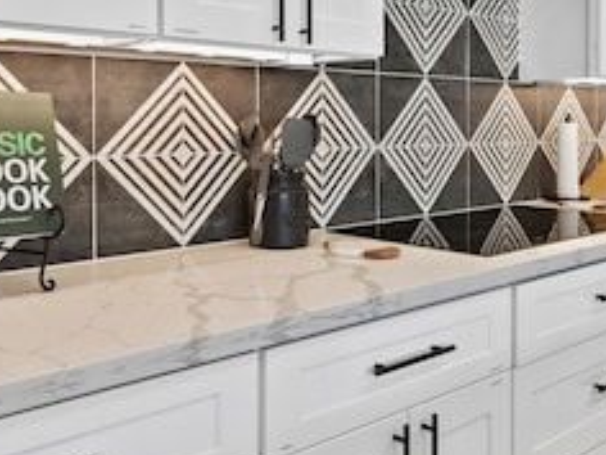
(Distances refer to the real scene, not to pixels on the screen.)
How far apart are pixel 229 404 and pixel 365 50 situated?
0.96 meters

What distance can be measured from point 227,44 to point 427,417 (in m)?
0.84

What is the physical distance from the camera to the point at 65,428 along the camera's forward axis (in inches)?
39.4

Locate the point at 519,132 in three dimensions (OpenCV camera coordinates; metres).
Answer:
(0.82, -0.36, 2.78)

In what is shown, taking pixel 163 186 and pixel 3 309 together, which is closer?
pixel 3 309

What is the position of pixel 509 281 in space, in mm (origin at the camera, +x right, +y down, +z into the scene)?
(445, 110, 1620)

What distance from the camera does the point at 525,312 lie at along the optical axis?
167 cm

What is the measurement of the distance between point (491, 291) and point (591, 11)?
1452 mm

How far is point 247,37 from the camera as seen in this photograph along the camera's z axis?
1.54m

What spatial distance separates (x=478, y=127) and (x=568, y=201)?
48cm

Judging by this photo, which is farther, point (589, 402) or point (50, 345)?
point (589, 402)

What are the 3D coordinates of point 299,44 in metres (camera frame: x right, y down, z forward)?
(-0.01, -0.41, 1.63)

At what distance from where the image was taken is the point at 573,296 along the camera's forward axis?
1.80 m

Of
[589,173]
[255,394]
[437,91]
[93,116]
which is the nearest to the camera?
[255,394]

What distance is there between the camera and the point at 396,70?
2.30m

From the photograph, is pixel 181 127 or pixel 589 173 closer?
pixel 181 127

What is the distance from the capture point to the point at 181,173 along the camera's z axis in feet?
6.00

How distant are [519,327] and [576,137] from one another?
1.43 metres

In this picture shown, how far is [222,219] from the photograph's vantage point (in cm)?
193

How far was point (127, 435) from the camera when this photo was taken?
1064 mm

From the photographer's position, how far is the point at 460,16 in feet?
8.14

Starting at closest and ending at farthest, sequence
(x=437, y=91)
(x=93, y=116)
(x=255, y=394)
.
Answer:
(x=255, y=394), (x=93, y=116), (x=437, y=91)

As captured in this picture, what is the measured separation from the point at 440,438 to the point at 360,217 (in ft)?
2.86
